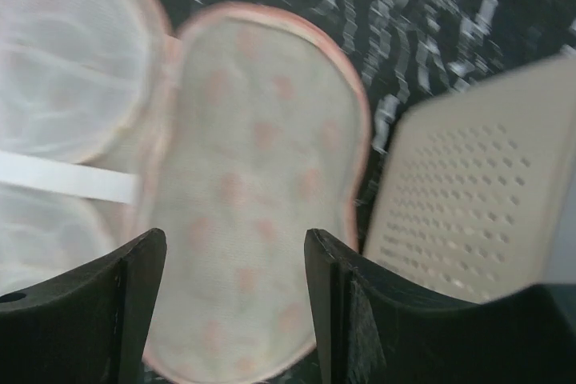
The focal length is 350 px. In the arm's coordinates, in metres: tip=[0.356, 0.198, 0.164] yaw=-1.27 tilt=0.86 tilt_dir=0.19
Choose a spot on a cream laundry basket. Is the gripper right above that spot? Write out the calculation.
Cream laundry basket: pixel (482, 198)
Where the gripper would land: (217, 212)
Gap right in the picture: about 0.146 m
Gap up in the picture: about 0.014 m
Picture right, in the arm's axes = (cos(yaw), sin(yaw)) = (cos(-1.27), sin(-1.27)) = (0.296, -0.955)
Picture up, in the arm's axes = (-sin(yaw), cos(yaw)) = (0.955, 0.296)
Move = gap right * picture right + gap up * picture up = 0.146 * (0.296, -0.955) + 0.014 * (0.955, 0.296) = (0.057, -0.135) m
Target = tip + move = (0.356, 0.198) + (0.057, -0.135) = (0.413, 0.063) m
Length of the move = sqrt(0.057^2 + (-0.135)^2) = 0.147 m
Lined up (within 0.02 m)? 0.147 >= 0.02, so no
